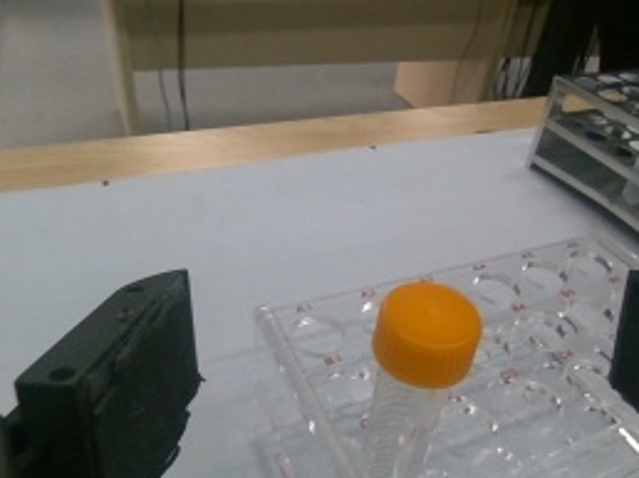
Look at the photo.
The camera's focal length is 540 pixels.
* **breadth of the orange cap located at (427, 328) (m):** 0.020
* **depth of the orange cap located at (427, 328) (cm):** 10.5
